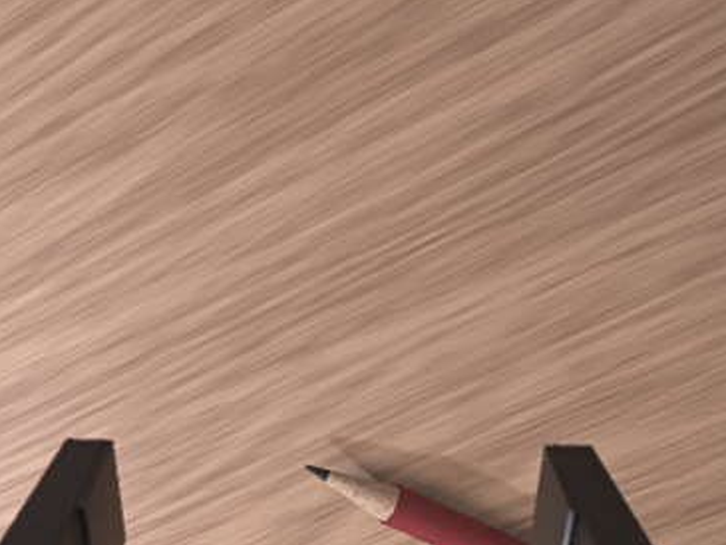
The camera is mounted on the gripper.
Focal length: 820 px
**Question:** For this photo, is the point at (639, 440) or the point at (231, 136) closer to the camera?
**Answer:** the point at (231, 136)

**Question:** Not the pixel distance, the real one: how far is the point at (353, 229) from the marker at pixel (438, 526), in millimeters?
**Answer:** about 124 millimetres

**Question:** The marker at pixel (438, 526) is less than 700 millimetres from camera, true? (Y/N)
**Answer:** Y

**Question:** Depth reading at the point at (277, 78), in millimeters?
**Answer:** about 267 millimetres

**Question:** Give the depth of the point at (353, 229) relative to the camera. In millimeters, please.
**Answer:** about 287 millimetres

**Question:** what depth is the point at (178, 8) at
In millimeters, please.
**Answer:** about 259 millimetres

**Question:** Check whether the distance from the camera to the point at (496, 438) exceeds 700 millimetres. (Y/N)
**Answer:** N

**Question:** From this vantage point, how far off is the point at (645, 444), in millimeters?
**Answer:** about 322 millimetres

